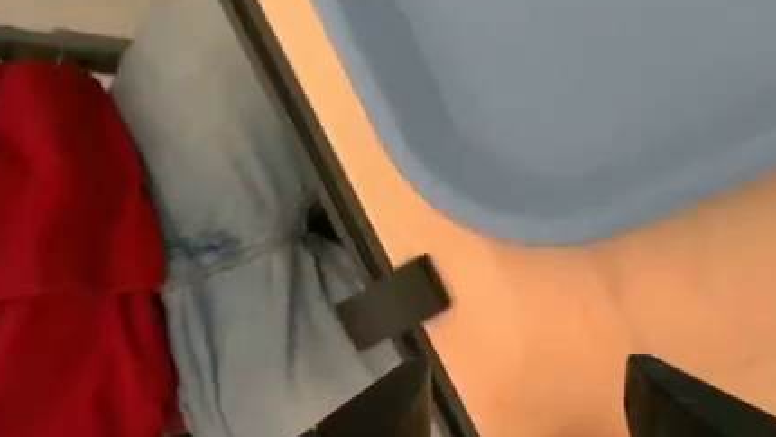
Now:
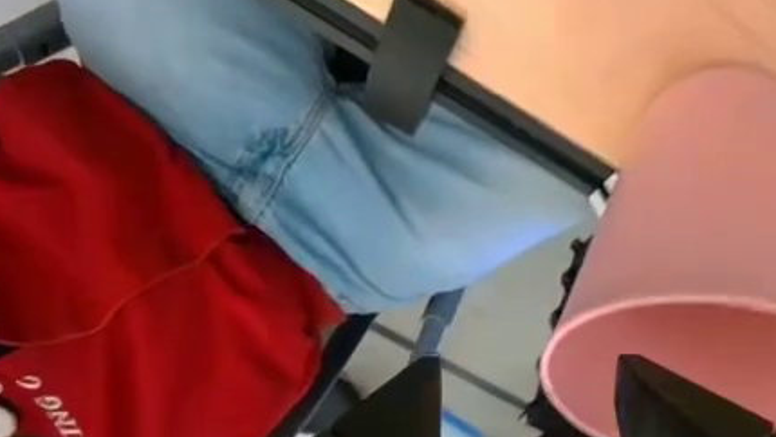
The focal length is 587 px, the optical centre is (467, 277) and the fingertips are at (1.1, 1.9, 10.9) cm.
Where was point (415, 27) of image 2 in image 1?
[411, 284]
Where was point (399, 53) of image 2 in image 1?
[388, 290]
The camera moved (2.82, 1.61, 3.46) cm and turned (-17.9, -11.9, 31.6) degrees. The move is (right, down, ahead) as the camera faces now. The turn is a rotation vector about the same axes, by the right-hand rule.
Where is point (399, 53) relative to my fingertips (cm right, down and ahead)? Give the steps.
Same point in image 1: (388, 290)
Lens distortion: small
With the camera's turn undone = (388, 290) rotated by (17.9, 11.9, -31.6) degrees = (473, 119)
Parallax in x = 473 - 399 = 74 px
Pixels from centre = 473 - 467 = 6 px
Depth = (focal length × move right - pixels from centre × move ahead) / parallax = (587 × 2.82 - 6 × 3.46) / 74 = (1655.34 - 20.76) / 74 = 1634.58 / 74 = 22.1 cm
Right of the camera = (x - centre x) × depth / focal length = (399 - 467) × 22.1 / 587 = -2.6 cm
Down from the camera = (y - centre y) × depth / focal length = (53 - 277) × 22.1 / 587 = -8.4 cm
From the fingertips = (right, down, depth) - fingertips = (-2.6, -8.4, 22.1) - (1.1, 1.9, 10.9) = (-3.7, -10.3, 11.2) cm
Between the fingers? no
